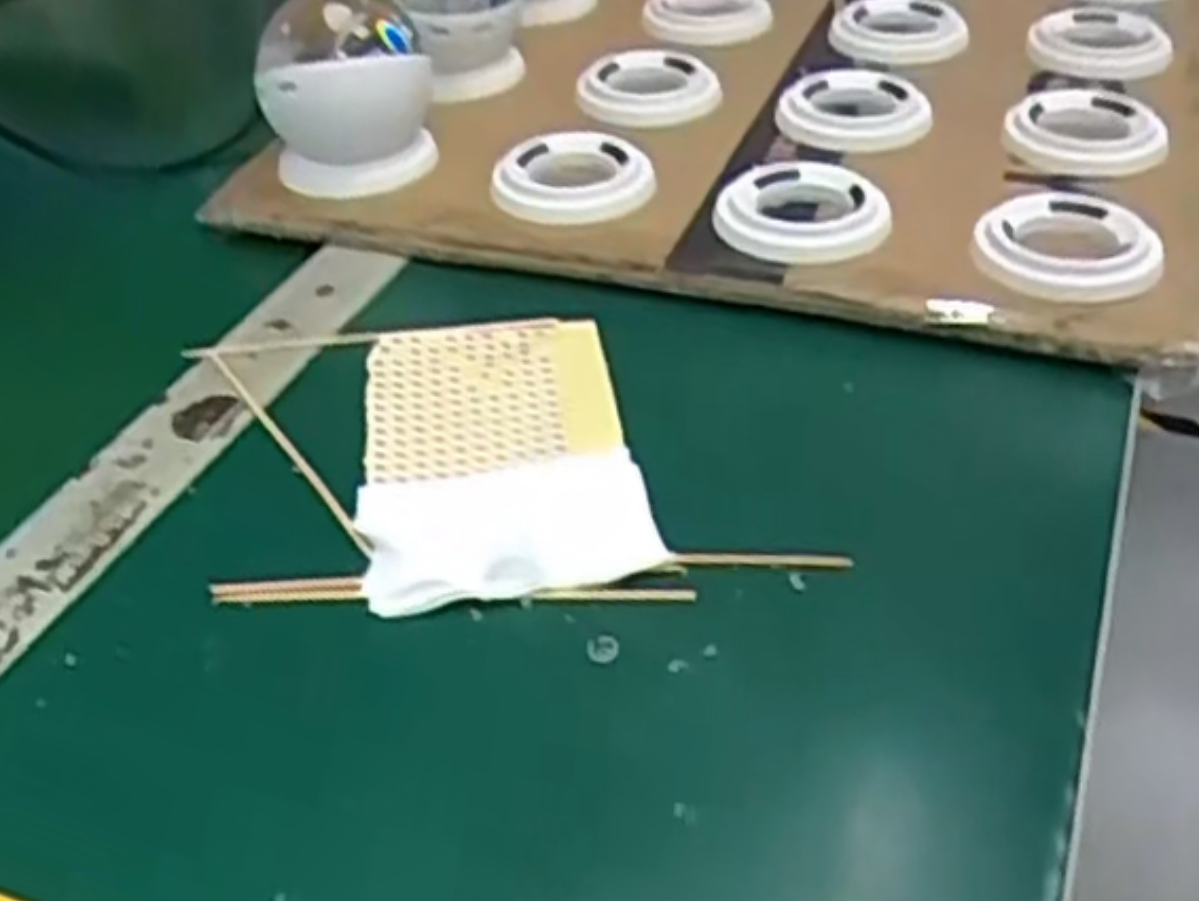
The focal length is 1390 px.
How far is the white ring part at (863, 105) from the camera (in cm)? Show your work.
Edges: (774, 110), (933, 111)
Physical span ≈ 7.7 cm
Span in pixels = sqrt((933 - 774)^2 + (111 - 110)^2) = 159 px
Depth = focal length * physical span / span in pixels = 1390 * 7.7 / 159 = 67.3 cm
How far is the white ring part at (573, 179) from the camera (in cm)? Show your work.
Edges: (490, 179), (656, 179)
Physical span ≈ 7.4 cm
Span in pixels = 656 - 490 = 166 px
Depth = focal length * physical span / span in pixels = 1390 * 7.4 / 166 = 62.0 cm
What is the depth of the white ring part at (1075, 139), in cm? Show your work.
Edges: (1002, 132), (1169, 132)
Physical span ≈ 7.7 cm
Span in pixels = 1169 - 1002 = 167 px
Depth = focal length * physical span / span in pixels = 1390 * 7.7 / 167 = 64.1 cm
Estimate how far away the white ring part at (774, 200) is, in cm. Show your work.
Edges: (711, 213), (892, 213)
Physical span ≈ 7.6 cm
Span in pixels = 892 - 711 = 181 px
Depth = focal length * physical span / span in pixels = 1390 * 7.6 / 181 = 58.4 cm
